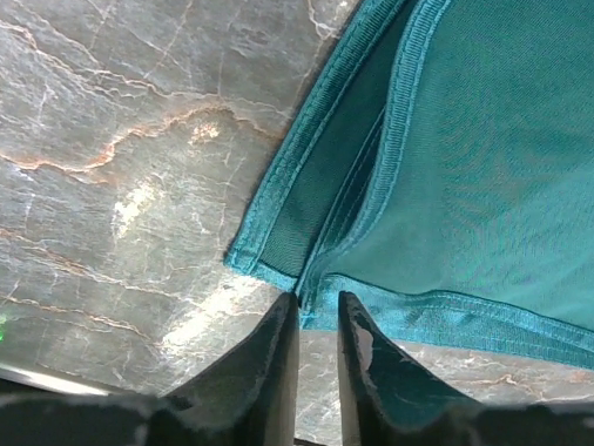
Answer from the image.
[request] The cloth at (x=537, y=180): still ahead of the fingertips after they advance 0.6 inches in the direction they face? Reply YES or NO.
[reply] YES.
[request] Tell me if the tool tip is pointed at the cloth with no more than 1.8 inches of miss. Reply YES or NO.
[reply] NO.
